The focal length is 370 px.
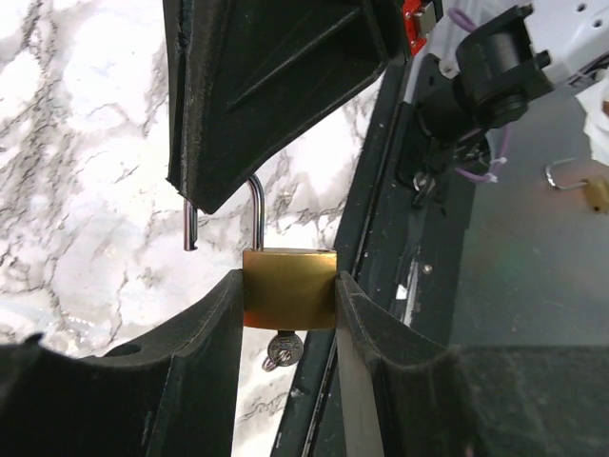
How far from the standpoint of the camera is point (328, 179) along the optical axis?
15.07 inches

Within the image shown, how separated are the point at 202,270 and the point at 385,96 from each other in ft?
0.977

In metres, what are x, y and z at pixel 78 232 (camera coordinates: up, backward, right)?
(0.000, -0.278, -0.172)

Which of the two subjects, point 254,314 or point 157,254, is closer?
point 254,314

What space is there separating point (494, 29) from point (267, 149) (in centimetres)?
31.0

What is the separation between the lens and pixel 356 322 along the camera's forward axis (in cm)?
9.3

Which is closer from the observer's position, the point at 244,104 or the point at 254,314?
the point at 244,104

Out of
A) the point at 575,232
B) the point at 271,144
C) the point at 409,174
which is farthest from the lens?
the point at 575,232

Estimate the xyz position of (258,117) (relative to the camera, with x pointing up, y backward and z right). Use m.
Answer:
(0.038, -0.121, -0.016)

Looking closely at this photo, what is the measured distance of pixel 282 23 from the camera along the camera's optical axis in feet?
0.351

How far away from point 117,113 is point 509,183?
0.474 m

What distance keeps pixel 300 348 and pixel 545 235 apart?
0.485 m

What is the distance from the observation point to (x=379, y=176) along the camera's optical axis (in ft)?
1.353

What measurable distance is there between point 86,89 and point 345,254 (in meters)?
0.270

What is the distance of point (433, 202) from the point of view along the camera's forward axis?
1.420 ft

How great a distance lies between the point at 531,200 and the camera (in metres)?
0.512

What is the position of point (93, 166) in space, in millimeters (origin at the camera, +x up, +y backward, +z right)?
(53, -293, -169)

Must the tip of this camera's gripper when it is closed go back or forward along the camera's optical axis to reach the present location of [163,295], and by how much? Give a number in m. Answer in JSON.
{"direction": "forward", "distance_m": 0.143}

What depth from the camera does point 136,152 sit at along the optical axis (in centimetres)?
30.9

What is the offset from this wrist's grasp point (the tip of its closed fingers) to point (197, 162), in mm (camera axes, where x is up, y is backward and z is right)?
(41, 32, -28)

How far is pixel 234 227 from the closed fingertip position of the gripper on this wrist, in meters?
0.191

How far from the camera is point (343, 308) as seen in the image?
0.108 meters

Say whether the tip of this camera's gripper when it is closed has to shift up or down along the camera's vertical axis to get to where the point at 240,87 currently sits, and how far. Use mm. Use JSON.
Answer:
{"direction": "up", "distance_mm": 62}

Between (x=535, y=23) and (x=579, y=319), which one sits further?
(x=579, y=319)

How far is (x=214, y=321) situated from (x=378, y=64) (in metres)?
0.094

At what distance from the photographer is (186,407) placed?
73mm

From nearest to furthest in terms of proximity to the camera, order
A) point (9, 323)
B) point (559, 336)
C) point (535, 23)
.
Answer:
point (9, 323)
point (535, 23)
point (559, 336)
